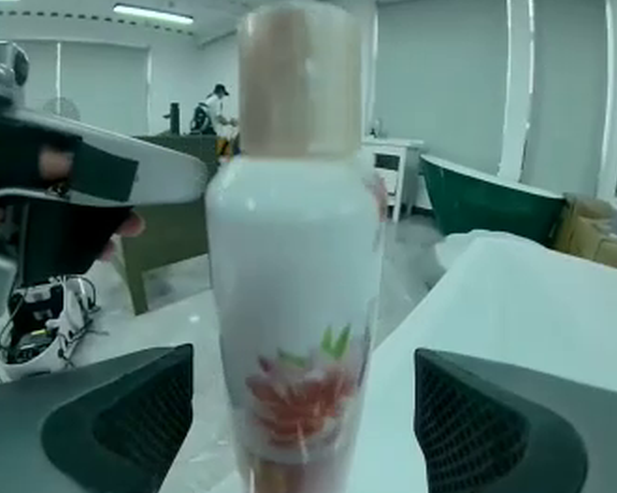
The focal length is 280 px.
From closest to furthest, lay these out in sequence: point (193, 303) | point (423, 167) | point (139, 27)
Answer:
1. point (193, 303)
2. point (423, 167)
3. point (139, 27)

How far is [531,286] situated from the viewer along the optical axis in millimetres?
500

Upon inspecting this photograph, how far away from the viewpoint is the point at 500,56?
2023 mm

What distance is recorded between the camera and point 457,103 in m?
2.43

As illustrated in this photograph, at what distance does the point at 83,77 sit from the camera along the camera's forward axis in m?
3.52

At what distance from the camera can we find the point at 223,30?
4.18 meters

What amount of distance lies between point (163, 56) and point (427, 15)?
15.073 ft

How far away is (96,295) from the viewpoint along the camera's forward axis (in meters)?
1.13

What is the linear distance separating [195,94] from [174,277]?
5.00 meters

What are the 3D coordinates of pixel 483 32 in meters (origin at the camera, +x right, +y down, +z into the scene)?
(1.735, -2.057, 2.038)

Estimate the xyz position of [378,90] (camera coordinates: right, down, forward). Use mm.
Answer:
(824, -1804, 2926)

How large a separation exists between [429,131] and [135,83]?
5050 mm

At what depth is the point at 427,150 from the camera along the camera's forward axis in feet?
9.07

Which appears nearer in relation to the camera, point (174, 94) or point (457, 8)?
point (457, 8)

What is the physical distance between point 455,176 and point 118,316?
2.27 metres

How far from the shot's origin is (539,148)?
2.06m

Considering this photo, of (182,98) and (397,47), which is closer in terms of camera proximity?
(397,47)

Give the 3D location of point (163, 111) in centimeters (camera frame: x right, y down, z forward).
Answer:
(-279.0, -255.2, 465.5)

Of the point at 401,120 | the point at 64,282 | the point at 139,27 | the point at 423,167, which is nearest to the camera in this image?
the point at 64,282

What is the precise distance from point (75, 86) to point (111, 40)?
3.374 feet

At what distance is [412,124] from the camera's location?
2.79m

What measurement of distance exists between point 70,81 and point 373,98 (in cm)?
492.3
